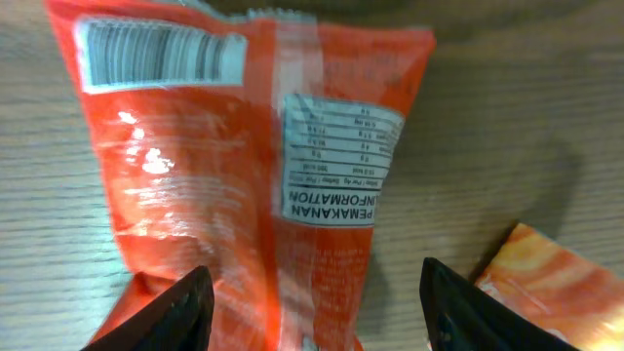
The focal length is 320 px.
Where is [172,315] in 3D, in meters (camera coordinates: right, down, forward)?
(-0.030, 0.031, 0.069)

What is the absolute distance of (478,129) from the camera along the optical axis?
13.1 cm

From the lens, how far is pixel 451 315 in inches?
2.96

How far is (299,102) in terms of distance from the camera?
3.45 inches

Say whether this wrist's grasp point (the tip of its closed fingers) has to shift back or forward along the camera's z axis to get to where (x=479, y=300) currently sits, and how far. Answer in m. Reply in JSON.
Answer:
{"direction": "back", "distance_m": 0.027}

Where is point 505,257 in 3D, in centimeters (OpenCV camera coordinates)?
(8.8, 3.7, 14.0)

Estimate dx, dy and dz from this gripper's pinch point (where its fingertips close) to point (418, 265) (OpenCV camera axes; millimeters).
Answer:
(51, 8, 51)

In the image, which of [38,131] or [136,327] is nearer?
[136,327]

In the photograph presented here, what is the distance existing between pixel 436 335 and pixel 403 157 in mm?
68

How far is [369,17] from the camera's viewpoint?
0.113 meters

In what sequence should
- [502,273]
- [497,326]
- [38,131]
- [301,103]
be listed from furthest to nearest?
[502,273] → [38,131] → [301,103] → [497,326]

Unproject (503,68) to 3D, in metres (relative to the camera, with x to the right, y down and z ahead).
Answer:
(0.078, -0.042, 0.125)

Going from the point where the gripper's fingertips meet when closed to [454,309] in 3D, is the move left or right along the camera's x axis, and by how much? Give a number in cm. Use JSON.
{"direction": "right", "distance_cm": 3.4}

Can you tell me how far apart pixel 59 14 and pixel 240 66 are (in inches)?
2.35

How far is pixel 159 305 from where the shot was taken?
0.228 feet

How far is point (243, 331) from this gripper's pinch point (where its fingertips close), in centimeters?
3.5

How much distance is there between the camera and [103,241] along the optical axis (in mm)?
124

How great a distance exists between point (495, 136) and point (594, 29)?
0.055m

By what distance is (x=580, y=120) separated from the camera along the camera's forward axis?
0.136 metres

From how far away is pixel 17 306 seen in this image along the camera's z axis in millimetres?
127

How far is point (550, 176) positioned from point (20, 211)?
218mm

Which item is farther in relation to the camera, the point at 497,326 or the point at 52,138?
the point at 52,138

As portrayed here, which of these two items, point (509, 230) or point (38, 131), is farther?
point (509, 230)

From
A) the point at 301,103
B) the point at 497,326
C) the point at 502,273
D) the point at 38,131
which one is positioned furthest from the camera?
the point at 502,273

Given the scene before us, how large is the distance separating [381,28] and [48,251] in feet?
0.501

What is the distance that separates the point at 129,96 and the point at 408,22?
0.097 meters

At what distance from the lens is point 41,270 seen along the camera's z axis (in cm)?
12.4
